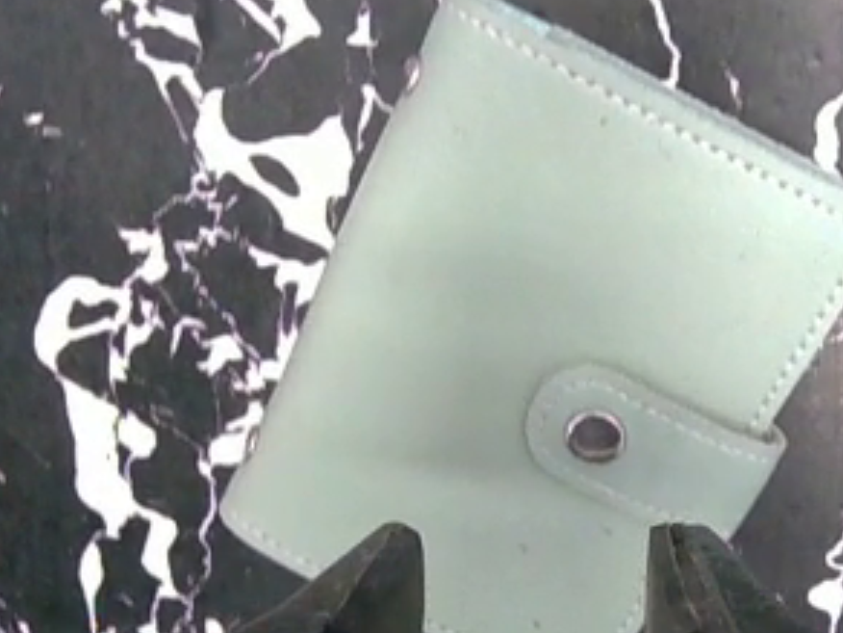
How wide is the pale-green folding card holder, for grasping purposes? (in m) 0.084 m
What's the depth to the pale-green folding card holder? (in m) 0.189 m
